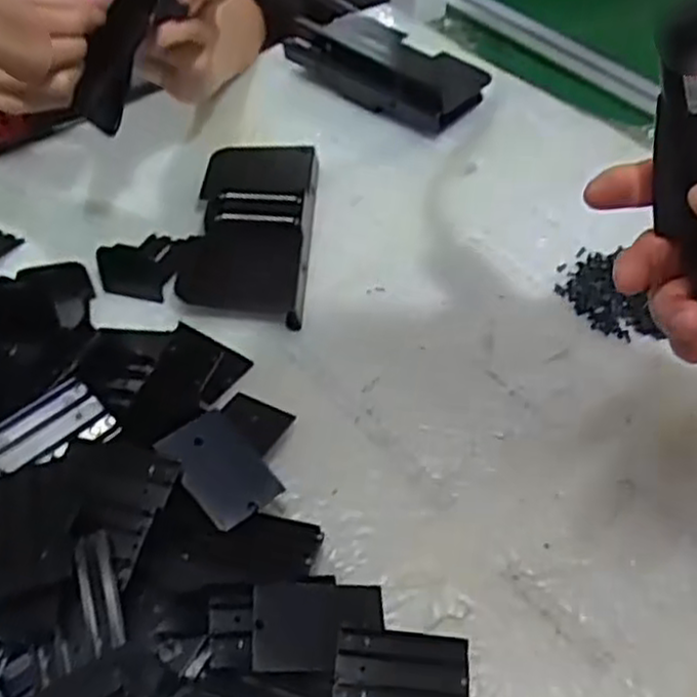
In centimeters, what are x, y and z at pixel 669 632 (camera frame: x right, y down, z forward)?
(13.8, 12.3, 32.5)

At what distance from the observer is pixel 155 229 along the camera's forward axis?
0.514 metres

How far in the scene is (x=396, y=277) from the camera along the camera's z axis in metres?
0.482

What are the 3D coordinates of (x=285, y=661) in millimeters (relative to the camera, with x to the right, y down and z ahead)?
(-25, 125, 312)

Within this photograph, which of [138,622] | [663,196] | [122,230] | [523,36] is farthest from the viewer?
[523,36]

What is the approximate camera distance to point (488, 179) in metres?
0.544

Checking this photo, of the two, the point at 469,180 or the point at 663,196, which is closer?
the point at 663,196

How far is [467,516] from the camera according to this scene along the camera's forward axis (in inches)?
14.62

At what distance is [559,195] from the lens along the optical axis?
1.729 ft

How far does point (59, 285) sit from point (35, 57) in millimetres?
123

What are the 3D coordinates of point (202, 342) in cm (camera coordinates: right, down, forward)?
(-8.2, -0.3, 44.5)

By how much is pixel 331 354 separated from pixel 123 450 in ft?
0.428

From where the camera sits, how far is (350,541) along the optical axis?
36.4 centimetres

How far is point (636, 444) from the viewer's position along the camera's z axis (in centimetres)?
38.9

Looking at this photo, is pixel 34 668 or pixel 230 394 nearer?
pixel 34 668

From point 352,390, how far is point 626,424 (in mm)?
147

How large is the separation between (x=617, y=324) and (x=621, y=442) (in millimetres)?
87

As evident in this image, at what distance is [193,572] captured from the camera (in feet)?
1.090

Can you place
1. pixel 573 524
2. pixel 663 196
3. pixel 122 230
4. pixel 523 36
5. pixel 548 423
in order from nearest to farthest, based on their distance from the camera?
pixel 663 196 → pixel 573 524 → pixel 548 423 → pixel 122 230 → pixel 523 36

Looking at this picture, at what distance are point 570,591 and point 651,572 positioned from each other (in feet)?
0.131

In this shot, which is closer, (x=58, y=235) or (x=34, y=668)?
(x=34, y=668)

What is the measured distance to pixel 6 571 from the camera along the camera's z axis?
0.991 ft

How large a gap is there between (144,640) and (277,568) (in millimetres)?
60
